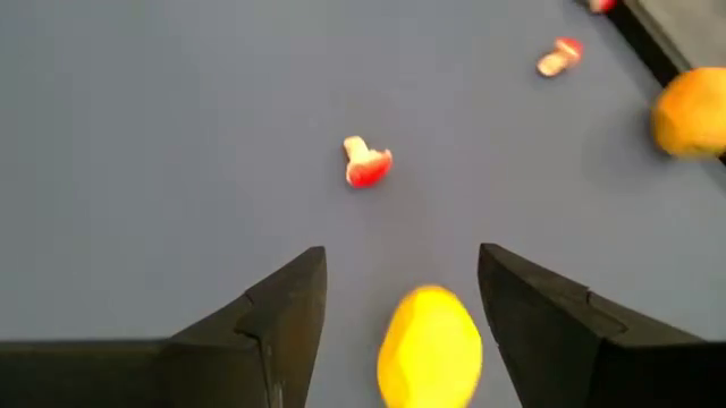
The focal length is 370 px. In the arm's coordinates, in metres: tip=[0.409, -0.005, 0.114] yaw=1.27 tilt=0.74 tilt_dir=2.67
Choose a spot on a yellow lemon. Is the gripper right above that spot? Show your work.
Yellow lemon: pixel (432, 350)
Where the gripper would land: (348, 304)
Offset right in the picture ≈ 0.036 m
Offset up in the picture ≈ -0.024 m
Picture right, in the arm's axes = (cos(yaw), sin(yaw)) = (cos(1.27), sin(1.27)) = (0.296, 0.955)
Picture up, in the arm's axes = (-sin(yaw), cos(yaw)) = (-0.955, 0.296)
Move = offset right × picture right + offset up × picture up = 0.036 × (0.296, 0.955) + (-0.024) × (-0.955, 0.296) = (0.034, 0.027) m
Goal = tip + move = (0.409, -0.005) + (0.034, 0.027) = (0.443, 0.022) m
Length of the move = √(0.034² + 0.027²) = 0.043 m
Lined up (within 0.02 m)? 0.043 ≥ 0.02, so no
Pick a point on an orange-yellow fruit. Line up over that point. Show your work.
Orange-yellow fruit: pixel (689, 109)
Where the gripper would land: (348, 304)
Offset right in the picture ≈ 0.247 m
Offset up in the picture ≈ 0.142 m
Picture right, in the arm's axes = (cos(yaw), sin(yaw)) = (cos(1.27), sin(1.27)) = (0.296, 0.955)
Picture up, in the arm's axes = (-sin(yaw), cos(yaw)) = (-0.955, 0.296)
Move = offset right × picture right + offset up × picture up = 0.247 × (0.296, 0.955) + 0.142 × (-0.955, 0.296) = (-0.062, 0.278) m
Goal = tip + move = (0.409, -0.005) + (-0.062, 0.278) = (0.347, 0.273) m
Length of the move = √((-0.062)² + 0.278²) = 0.285 m
Already lined up (within 0.02 m)? 0.285 ≥ 0.02, so no
